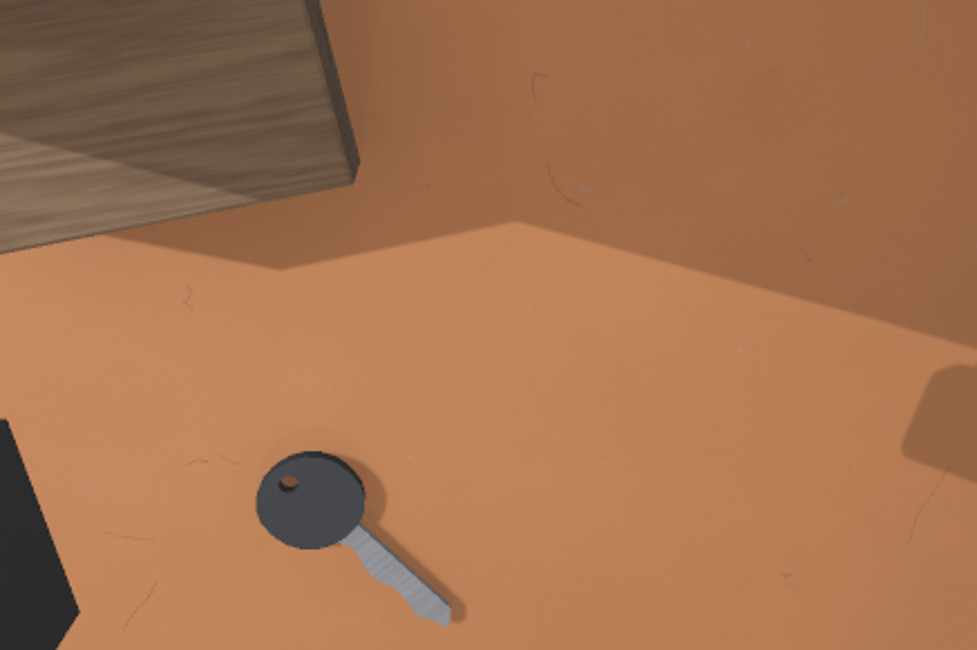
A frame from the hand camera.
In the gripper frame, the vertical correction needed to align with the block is 2.7 centimetres up.
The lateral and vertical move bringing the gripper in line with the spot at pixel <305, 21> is 4.1 centimetres left and 3.2 centimetres up.
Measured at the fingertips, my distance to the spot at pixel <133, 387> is 12.8 centimetres.
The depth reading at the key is 19.2 centimetres.
